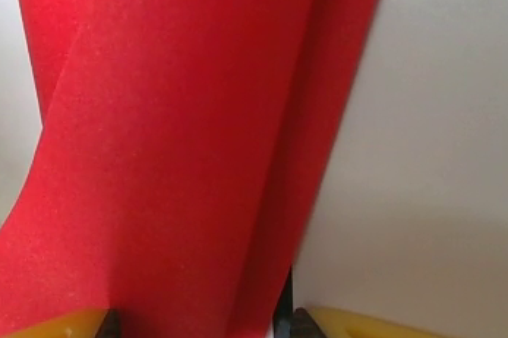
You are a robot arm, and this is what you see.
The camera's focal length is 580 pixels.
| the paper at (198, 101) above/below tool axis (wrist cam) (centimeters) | up 4 |
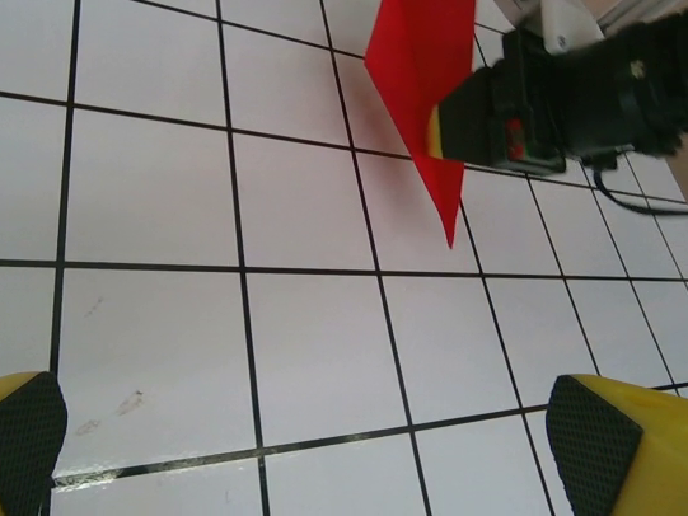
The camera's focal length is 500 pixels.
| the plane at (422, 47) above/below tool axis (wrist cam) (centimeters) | up 2 |
